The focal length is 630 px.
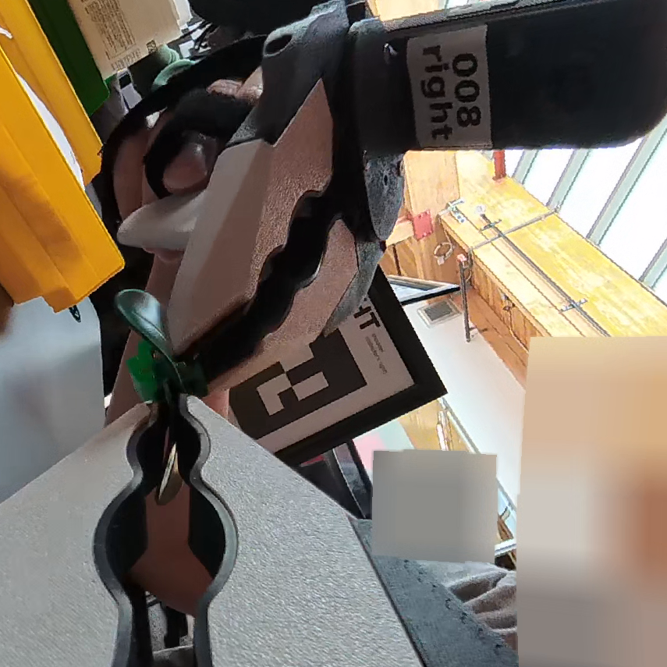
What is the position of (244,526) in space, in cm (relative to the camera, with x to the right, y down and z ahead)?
(-1.3, 2.9, 9.0)

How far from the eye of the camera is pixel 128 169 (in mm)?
244

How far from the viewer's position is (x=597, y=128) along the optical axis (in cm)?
24.1

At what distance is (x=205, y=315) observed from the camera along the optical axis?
6.22 inches

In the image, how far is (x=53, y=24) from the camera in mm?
701

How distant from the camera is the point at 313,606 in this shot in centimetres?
7.8

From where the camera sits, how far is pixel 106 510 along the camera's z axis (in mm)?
88

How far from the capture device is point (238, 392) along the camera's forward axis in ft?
2.464

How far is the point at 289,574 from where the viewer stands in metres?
0.082

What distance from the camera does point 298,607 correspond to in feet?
0.253
